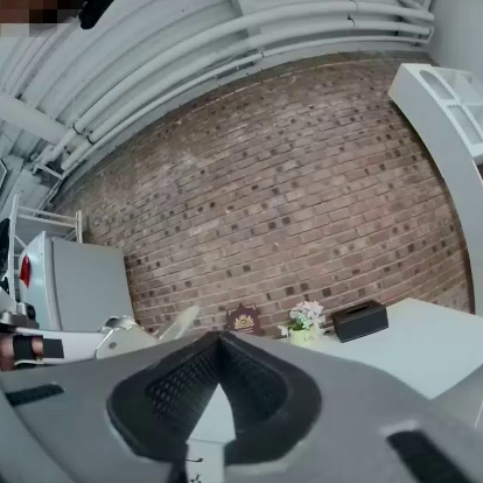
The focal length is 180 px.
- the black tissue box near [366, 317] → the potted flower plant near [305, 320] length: 24.6 cm.
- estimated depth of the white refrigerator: 77.0 cm.
